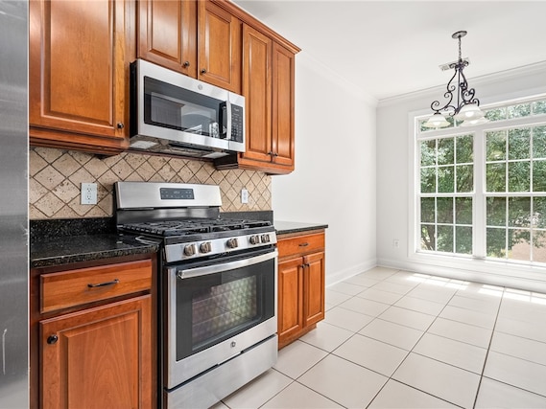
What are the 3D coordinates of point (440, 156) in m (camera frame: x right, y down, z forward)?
(2.54, -0.73, 4.42)

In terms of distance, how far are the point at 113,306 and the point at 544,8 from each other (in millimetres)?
3872

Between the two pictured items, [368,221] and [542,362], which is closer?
[542,362]

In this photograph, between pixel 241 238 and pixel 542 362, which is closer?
pixel 241 238

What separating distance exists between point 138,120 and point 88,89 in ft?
0.84

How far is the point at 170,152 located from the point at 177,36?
719mm

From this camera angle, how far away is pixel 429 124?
3.19m

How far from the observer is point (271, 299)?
1.94 m

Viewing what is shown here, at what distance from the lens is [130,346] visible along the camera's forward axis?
1287 millimetres

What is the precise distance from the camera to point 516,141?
3827mm

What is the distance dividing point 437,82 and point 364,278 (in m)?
2.95

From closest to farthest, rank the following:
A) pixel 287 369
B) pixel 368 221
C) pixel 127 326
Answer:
pixel 127 326 → pixel 287 369 → pixel 368 221

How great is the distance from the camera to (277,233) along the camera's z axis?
207cm

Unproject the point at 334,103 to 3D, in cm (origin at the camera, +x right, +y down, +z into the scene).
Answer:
(82, -135, 388)

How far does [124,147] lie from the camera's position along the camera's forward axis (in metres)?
1.59

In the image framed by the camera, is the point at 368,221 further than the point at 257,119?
Yes

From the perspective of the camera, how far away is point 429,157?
453 centimetres

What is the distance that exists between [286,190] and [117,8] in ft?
6.77

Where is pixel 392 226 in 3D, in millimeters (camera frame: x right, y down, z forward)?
(1968, 362, 4789)

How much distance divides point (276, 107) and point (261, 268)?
139cm

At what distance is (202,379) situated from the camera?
151cm

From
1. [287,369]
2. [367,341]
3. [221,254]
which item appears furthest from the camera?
[367,341]

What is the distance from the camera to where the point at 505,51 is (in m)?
3.23
